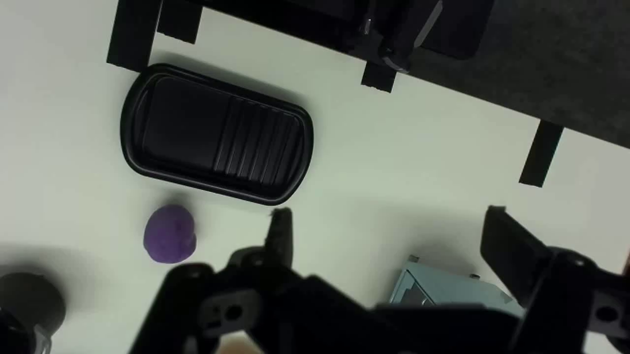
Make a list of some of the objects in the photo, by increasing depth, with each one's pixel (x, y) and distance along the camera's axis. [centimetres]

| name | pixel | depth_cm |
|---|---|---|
| black tape strip | [135, 22] | 46.7 |
| purple ball | [170, 237] | 47.7 |
| dark gray mug | [32, 309] | 47.7 |
| black tray | [178, 125] | 50.3 |
| black tape strip | [380, 77] | 53.9 |
| black tape strip | [546, 139] | 61.3 |

